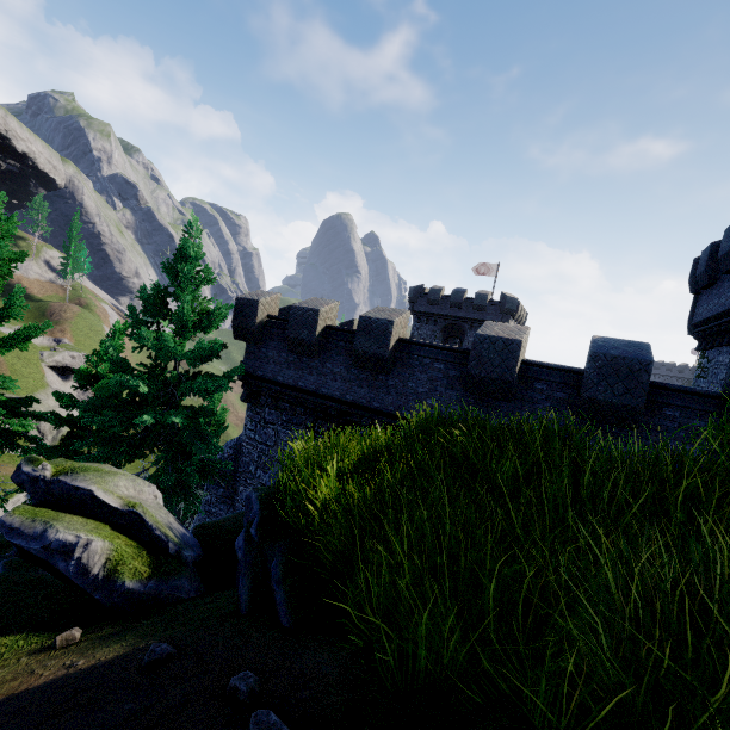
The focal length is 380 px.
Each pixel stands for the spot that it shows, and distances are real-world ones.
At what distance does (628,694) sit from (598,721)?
0.19 metres

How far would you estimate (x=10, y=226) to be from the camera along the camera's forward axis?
35.6 ft

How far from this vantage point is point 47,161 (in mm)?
77018

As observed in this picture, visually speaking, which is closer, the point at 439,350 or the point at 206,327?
the point at 439,350

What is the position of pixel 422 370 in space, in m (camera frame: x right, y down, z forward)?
(1.90, 0.18, 12.52)

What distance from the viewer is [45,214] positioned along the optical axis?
71073 mm

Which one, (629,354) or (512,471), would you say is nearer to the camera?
(512,471)

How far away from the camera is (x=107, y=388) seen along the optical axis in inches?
633

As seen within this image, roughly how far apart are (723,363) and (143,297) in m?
22.7

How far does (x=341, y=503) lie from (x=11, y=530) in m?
4.03

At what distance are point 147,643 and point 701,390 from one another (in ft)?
38.7

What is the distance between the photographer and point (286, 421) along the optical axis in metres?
15.8

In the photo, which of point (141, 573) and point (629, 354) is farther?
point (629, 354)

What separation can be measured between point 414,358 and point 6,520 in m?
10.3

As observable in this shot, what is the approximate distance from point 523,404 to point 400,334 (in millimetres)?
4507

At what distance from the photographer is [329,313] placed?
14.5 m

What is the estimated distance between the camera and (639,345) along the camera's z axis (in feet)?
33.1

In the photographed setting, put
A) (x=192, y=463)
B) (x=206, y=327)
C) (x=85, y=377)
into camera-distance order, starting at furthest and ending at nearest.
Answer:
(x=85, y=377), (x=206, y=327), (x=192, y=463)

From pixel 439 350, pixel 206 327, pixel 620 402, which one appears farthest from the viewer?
pixel 206 327

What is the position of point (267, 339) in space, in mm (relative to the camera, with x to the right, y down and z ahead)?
(-3996, -1051, 15699)

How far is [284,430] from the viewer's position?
51.8 feet

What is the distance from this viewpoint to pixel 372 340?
12.8m

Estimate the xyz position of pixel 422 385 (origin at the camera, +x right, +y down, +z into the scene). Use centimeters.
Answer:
(190, 69, 1250)
